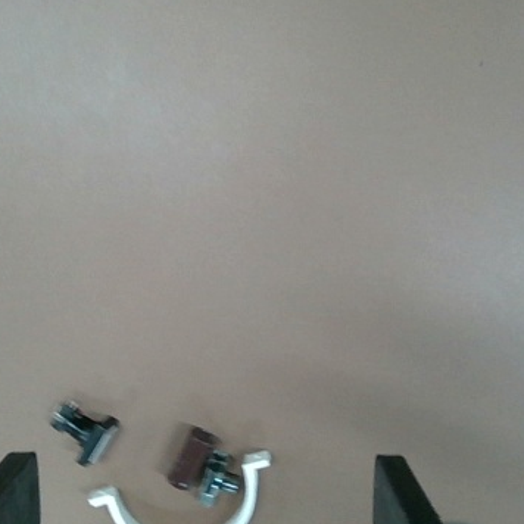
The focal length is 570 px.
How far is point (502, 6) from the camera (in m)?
0.557
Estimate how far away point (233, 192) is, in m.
0.588
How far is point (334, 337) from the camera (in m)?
0.603
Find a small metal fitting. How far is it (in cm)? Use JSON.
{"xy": [94, 434], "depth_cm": 59.5}
